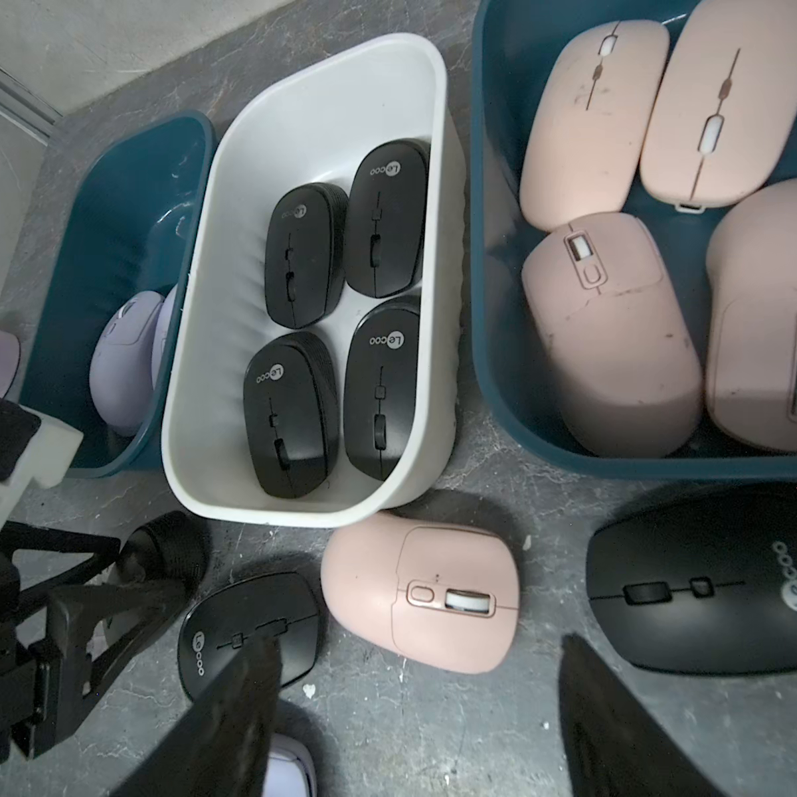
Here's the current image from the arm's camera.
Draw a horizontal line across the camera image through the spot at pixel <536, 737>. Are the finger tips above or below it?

above

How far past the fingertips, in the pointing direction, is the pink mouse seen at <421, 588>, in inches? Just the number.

3.1

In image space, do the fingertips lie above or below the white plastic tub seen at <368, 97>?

below

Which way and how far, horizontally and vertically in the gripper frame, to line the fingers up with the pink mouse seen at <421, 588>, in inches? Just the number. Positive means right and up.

-0.1, -2.7

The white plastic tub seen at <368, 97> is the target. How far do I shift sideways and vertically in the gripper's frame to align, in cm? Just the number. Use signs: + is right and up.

-3.5, +11.9

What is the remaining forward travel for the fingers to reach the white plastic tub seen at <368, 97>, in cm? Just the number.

25.1

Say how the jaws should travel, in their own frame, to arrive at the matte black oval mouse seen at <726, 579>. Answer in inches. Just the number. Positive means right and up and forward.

+4.2, -1.4, +2.0

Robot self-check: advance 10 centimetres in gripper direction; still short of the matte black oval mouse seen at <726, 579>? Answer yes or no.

no

